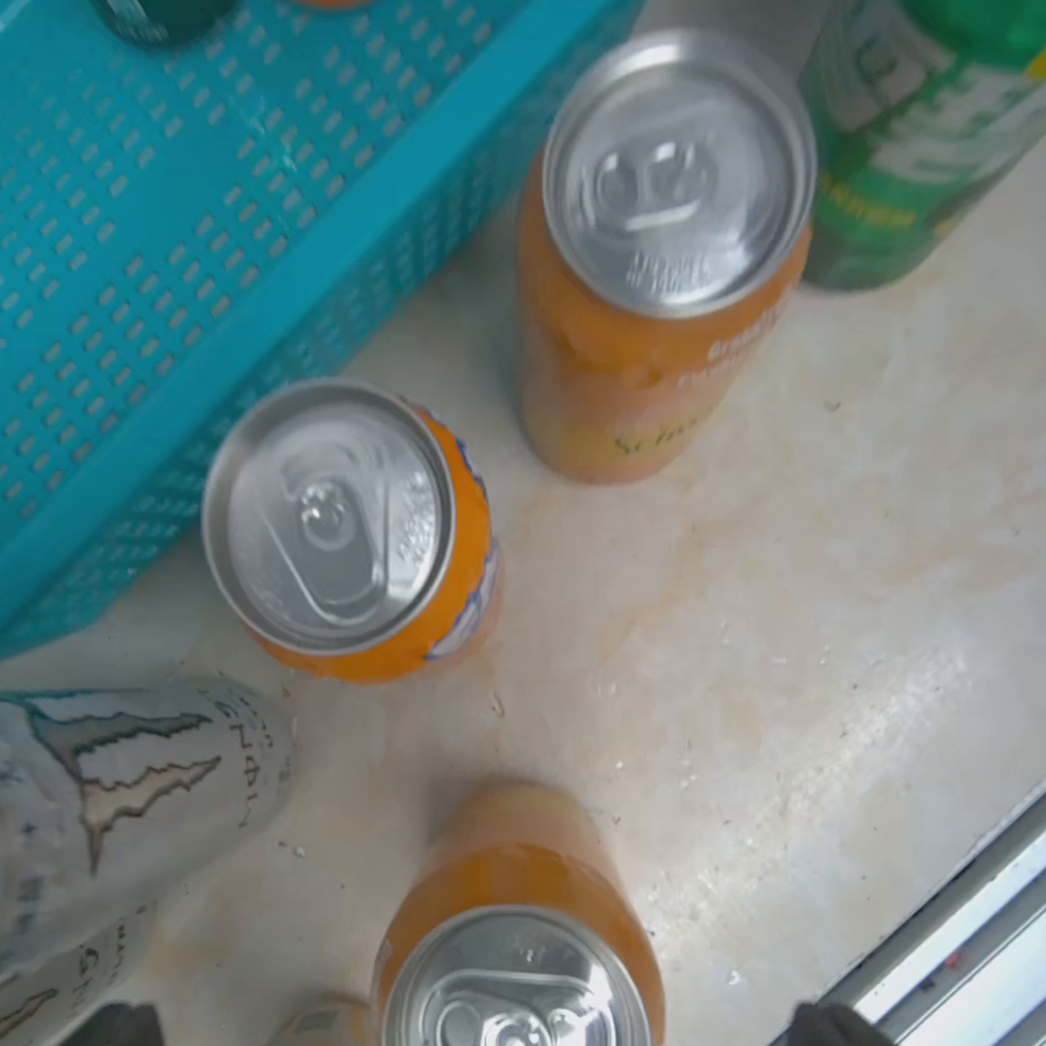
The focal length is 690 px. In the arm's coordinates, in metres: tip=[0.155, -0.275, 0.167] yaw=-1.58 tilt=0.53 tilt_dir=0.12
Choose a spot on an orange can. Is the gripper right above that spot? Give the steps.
Orange can: pixel (666, 205)
Spot straight below the gripper: (470, 901)
Gap right in the picture ~ 0.041 m
Gap up in the picture ~ 0.130 m
Picture right, in the arm's axes = (cos(yaw), sin(yaw)) = (cos(-1.58), sin(-1.58)) = (-0.009, -1.000)
Picture up, in the arm's axes = (-sin(yaw), cos(yaw)) = (1.000, -0.009)
Move = gap right * picture right + gap up * picture up = 0.041 * (-0.009, -1.000) + 0.130 * (1.000, -0.009) = (0.130, -0.042) m
Goal = tip + move = (0.155, -0.275) + (0.130, -0.042) = (0.285, -0.317) m
Distance to move = sqrt(0.130**2 + (-0.042)**2) = 0.137 m
Lined up (within 0.02 m)? 0.137 >= 0.02, so no
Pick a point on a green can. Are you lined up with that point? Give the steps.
Green can: pixel (954, 64)
Spot straight below the gripper: (470, 901)
Gap right in the picture ~ 0.107 m
Gap up in the picture ~ 0.168 m
Picture right, in the arm's axes = (cos(yaw), sin(yaw)) = (cos(-1.58), sin(-1.58)) = (-0.009, -1.000)
Picture up, in the arm's axes = (-sin(yaw), cos(yaw)) = (1.000, -0.009)
Move = gap right * picture right + gap up * picture up = 0.107 * (-0.009, -1.000) + 0.168 * (1.000, -0.009) = (0.167, -0.109) m
Goal = tip + move = (0.155, -0.275) + (0.167, -0.109) = (0.322, -0.384) m
Distance to move = sqrt(0.167**2 + (-0.109)**2) = 0.199 m
Lined up (within 0.02 m)? 0.199 >= 0.02, so no
